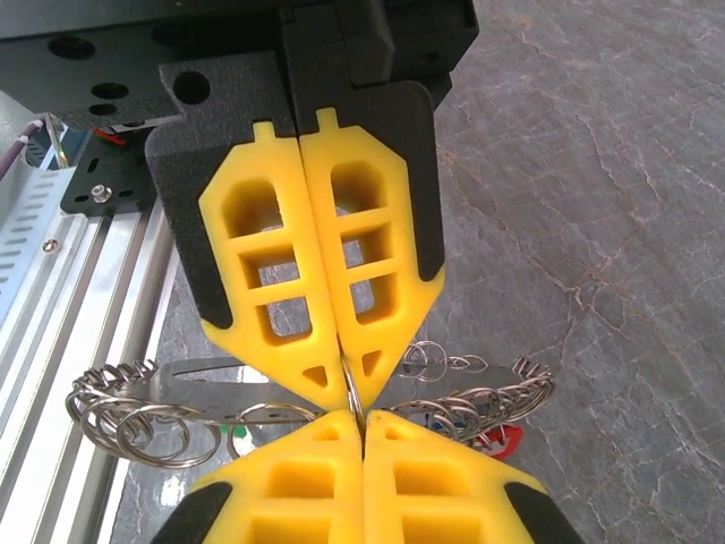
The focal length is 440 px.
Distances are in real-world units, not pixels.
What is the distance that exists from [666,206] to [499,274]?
0.114 metres

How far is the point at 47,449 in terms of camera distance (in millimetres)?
236

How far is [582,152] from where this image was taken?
29.9cm

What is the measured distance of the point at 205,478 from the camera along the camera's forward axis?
6.5 cm

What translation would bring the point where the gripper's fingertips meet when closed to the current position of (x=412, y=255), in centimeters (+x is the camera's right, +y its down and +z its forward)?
(0.9, -3.8, 0.1)

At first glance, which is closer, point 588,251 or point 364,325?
point 364,325

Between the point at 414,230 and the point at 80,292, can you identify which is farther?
the point at 80,292

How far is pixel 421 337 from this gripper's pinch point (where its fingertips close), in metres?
0.151

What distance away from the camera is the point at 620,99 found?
32.2 cm

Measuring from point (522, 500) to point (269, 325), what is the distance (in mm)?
60

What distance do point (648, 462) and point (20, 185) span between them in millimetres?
464

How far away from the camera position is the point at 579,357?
0.737 feet

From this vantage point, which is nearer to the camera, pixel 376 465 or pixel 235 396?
pixel 376 465

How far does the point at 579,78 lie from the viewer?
340 millimetres

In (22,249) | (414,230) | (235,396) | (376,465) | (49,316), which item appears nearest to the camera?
(376,465)

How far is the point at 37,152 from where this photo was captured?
378 millimetres

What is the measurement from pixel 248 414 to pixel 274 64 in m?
0.092

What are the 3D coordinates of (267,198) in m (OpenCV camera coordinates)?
(-0.021, -0.014, 0.092)

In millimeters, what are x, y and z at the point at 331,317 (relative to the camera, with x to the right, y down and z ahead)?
(-7, 10, 93)

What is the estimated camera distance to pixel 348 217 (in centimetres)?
8.9

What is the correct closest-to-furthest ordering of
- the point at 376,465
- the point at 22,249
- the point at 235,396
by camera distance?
the point at 376,465, the point at 235,396, the point at 22,249

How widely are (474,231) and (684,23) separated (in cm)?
27.7

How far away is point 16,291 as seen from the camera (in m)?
0.296

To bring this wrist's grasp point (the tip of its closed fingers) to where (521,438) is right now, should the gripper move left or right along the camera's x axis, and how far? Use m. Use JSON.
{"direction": "right", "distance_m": 0.070}

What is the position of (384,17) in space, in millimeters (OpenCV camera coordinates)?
(3, -48, 83)

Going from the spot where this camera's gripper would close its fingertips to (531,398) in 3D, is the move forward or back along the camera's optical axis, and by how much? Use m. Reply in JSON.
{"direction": "forward", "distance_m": 0.054}

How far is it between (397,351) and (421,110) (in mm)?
52
